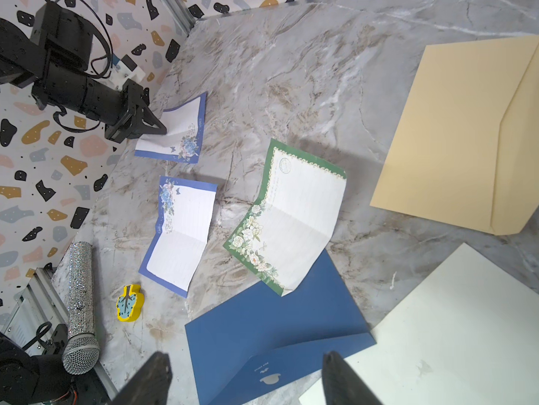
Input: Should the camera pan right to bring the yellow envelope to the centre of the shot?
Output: yes
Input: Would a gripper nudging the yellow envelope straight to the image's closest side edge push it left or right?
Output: right
